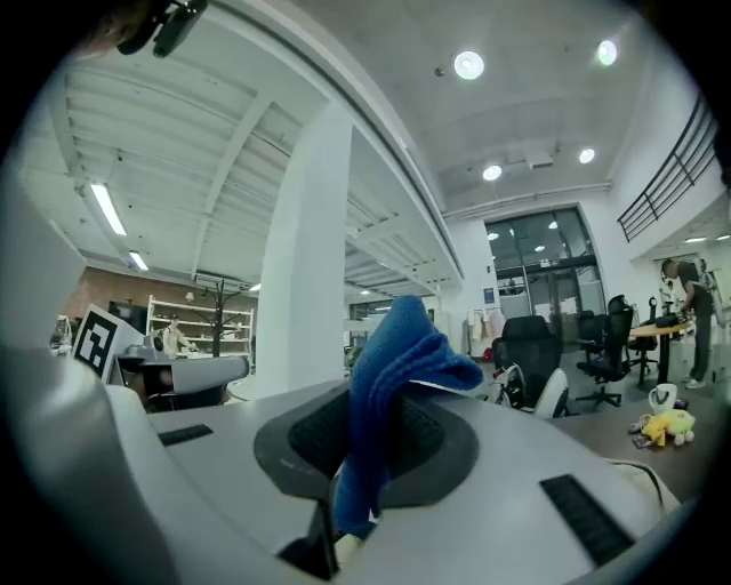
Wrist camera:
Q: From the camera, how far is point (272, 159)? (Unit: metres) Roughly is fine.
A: 1.27 m.
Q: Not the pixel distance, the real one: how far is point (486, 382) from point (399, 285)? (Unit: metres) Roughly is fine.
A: 2.96 m.
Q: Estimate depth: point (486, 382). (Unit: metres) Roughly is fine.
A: 2.86 m.
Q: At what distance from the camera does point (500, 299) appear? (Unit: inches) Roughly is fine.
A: 176 in.
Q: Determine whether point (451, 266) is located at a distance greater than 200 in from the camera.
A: No.
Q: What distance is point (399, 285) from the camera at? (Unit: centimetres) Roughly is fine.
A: 178 cm.
